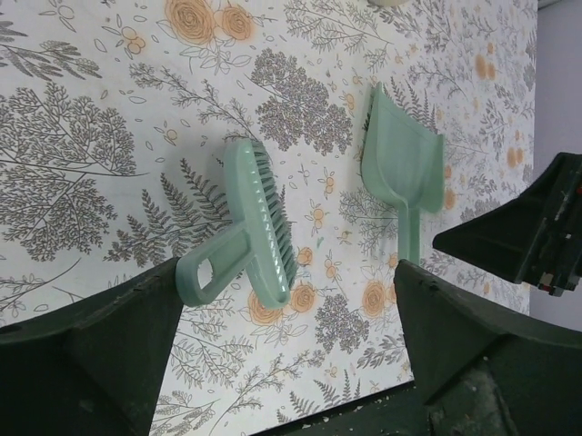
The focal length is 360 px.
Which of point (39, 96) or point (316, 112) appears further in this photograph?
point (316, 112)

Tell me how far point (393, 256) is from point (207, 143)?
259mm

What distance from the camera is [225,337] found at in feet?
0.943

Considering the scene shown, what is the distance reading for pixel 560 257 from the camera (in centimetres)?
25.9

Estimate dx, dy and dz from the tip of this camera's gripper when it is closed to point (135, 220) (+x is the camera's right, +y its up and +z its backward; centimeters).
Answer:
(-10.6, 2.0, -9.6)

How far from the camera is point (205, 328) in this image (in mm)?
276

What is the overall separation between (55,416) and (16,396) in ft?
0.047

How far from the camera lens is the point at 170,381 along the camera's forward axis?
0.259 metres

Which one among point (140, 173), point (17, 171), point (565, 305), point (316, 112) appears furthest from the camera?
point (565, 305)

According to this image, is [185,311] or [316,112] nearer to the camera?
[185,311]

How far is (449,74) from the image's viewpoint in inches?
20.02

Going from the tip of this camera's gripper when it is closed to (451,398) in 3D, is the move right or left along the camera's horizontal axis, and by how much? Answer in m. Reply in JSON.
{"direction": "right", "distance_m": 0.045}

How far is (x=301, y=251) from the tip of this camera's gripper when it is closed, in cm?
18.8

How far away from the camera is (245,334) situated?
0.298m

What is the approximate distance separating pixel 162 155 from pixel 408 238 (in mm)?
264

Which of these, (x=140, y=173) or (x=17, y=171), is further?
(x=140, y=173)

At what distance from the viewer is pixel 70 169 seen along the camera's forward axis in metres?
0.220

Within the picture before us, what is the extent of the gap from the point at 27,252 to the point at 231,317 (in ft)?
0.486

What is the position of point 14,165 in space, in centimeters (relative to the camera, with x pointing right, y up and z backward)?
(-16.1, 3.2, -20.3)

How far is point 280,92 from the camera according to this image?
32.1 centimetres

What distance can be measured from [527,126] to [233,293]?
70.1 cm

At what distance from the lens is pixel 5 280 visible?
201 mm

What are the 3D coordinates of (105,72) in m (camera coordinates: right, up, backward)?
(-0.124, 0.099, -0.233)

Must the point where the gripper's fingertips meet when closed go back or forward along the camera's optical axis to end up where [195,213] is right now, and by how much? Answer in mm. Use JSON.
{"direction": "forward", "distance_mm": 122}

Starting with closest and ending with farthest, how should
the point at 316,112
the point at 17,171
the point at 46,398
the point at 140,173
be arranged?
the point at 46,398 < the point at 17,171 < the point at 140,173 < the point at 316,112

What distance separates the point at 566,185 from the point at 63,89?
0.339 m

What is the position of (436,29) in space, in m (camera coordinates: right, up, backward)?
(0.201, 0.267, -0.488)
